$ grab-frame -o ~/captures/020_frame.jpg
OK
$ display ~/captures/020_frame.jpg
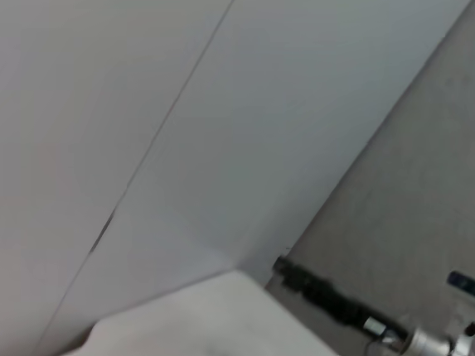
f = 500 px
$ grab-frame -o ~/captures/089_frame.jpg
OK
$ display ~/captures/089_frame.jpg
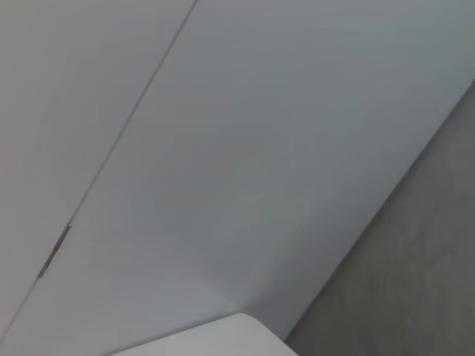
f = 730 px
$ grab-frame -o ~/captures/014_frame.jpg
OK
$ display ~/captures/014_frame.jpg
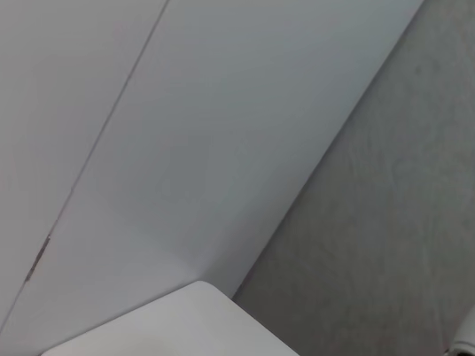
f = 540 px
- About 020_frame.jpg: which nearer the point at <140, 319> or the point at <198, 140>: The point at <198, 140>
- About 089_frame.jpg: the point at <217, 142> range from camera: 0.564 metres
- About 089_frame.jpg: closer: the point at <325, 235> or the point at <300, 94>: The point at <300, 94>
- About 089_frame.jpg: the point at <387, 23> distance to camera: 0.678 metres
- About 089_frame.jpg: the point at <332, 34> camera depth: 0.601 metres
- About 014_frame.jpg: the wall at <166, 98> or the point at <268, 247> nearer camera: The wall at <166, 98>
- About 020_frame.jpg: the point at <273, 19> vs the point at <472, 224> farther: The point at <472, 224>
